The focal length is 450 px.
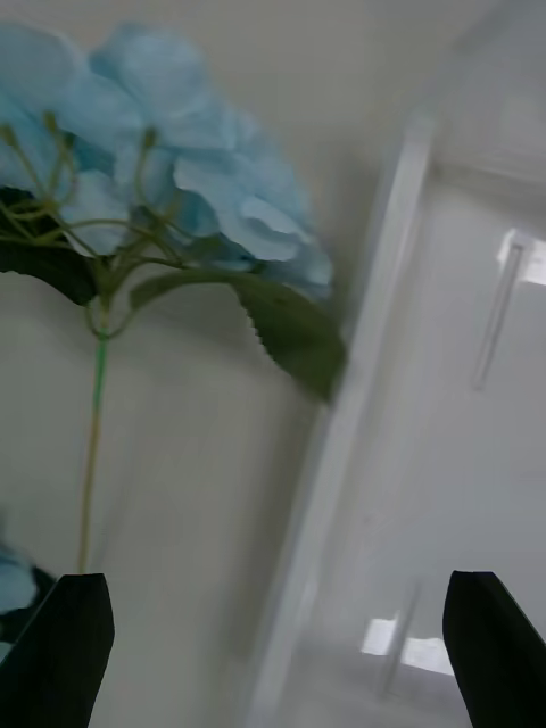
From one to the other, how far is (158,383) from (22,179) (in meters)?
0.118

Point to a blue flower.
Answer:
(171, 171)

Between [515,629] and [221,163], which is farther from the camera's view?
[221,163]

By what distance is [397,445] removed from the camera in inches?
9.21

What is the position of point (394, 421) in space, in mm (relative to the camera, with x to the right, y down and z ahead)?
(66, 29, 234)

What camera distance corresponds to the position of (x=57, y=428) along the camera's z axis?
0.833ft

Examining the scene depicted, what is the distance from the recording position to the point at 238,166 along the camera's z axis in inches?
6.96

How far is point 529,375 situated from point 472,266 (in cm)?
6.3

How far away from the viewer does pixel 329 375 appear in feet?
0.627

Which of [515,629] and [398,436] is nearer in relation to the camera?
[515,629]

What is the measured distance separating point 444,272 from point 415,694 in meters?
0.226

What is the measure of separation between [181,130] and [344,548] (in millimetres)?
215

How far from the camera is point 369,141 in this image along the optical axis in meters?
0.229

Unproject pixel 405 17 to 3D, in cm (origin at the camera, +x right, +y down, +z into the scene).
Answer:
(7.0, -17.6, 22.3)

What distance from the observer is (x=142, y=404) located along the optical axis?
249 mm

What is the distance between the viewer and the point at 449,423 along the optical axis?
231mm

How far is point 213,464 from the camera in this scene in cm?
24.8

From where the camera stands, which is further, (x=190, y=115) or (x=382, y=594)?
(x=382, y=594)
